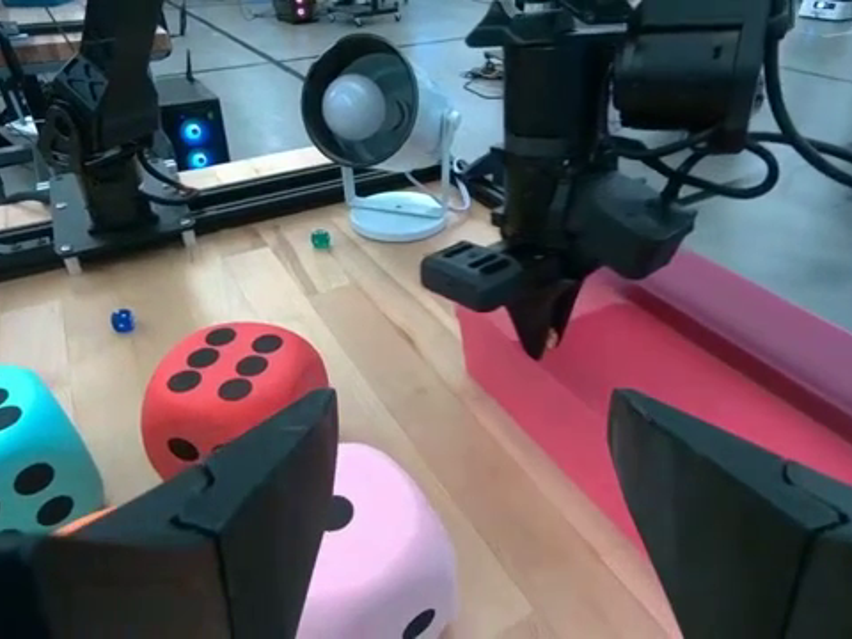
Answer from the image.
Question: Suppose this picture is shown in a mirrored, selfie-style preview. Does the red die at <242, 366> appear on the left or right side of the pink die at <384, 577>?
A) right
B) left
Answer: A

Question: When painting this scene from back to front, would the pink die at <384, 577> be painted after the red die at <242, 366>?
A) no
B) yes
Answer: B

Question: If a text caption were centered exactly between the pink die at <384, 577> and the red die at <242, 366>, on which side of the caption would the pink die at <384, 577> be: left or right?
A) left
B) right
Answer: B

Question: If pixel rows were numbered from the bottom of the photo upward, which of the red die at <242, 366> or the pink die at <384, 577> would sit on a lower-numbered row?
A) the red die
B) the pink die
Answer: B

